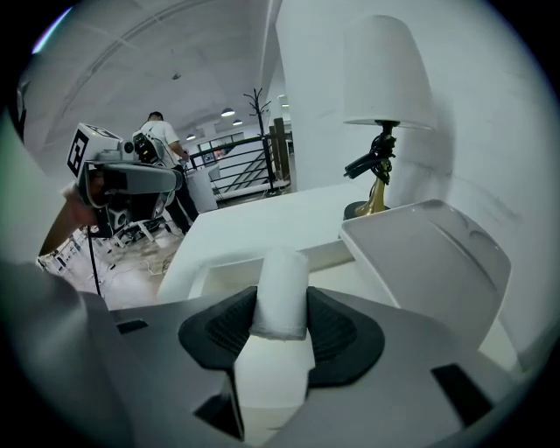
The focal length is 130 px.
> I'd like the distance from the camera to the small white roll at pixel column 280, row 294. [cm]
Approximately 9.2 cm.
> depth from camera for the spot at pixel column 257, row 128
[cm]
Depth: 509.1 cm.
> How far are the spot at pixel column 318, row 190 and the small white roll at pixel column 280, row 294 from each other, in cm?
That's roughly 44.6 cm.
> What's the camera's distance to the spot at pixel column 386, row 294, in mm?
Estimated at 87 mm.
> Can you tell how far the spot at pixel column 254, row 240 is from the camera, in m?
The spot at pixel column 254, row 240 sits about 0.304 m away.
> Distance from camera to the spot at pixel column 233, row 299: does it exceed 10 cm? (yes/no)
no
